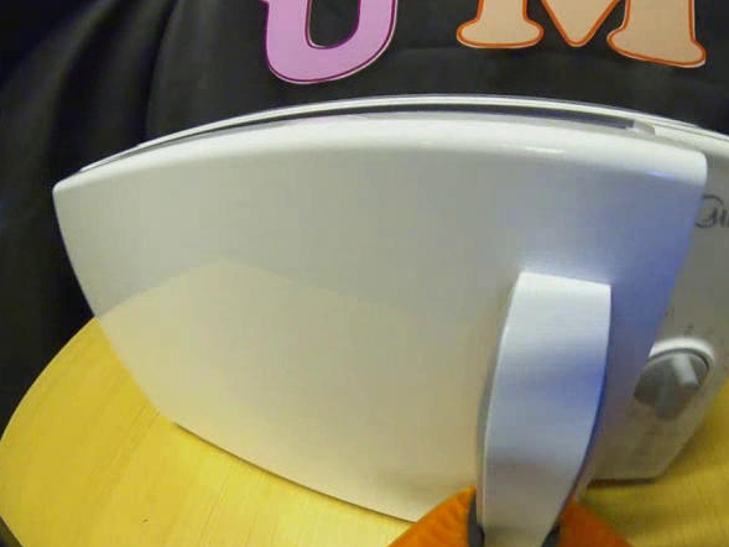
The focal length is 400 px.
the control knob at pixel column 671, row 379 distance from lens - 12.3 cm
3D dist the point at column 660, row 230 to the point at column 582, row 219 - 1.7 cm
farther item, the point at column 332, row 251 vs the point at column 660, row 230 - The point at column 332, row 251
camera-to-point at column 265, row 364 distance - 15.5 cm
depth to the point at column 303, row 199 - 10.5 cm
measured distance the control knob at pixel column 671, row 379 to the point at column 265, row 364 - 17.2 cm
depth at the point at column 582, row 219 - 7.2 cm
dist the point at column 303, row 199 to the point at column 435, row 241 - 3.8 cm
